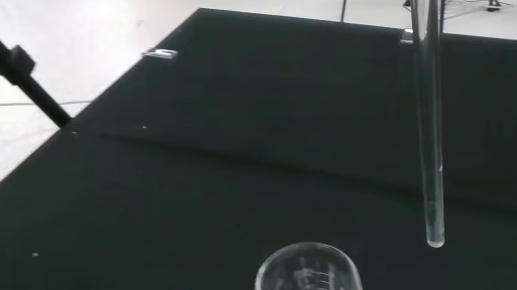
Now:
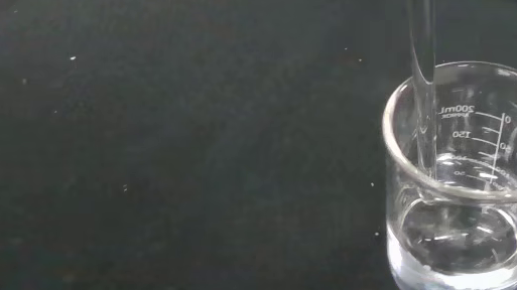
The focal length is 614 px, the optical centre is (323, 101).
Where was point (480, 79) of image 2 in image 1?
[309, 252]
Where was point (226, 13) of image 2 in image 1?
[151, 208]
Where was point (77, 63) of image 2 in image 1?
[39, 259]
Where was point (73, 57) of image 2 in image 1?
[35, 255]
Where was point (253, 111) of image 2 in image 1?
[175, 282]
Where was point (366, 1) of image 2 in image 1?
[253, 189]
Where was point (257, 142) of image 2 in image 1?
out of view
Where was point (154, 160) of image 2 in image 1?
out of view
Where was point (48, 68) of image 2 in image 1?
[17, 265]
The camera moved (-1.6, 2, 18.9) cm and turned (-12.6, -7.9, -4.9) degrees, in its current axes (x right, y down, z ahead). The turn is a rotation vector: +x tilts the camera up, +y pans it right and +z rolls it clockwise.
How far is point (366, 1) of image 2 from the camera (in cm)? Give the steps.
Same point in image 1: (253, 189)
Lens distortion: small
With the camera's turn undone = (253, 189) rotated by (12.6, 7.9, 4.9) degrees = (337, 50)
Parallax in y = 50 - 1 = 49 px
Pixels from centre = 50 - 101 = -51 px
Depth = (focal length × move down - pixels from centre × move ahead) / parallax = (614 × 2 - (-51) × 18.9) / 49 = (1228 - (-963.9)) / 49 = 2191.9 / 49 = 44.7 cm
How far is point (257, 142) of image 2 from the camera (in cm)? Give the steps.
Same point in image 1: out of view, so can't triangulate
Depth ≈ 35.5 cm
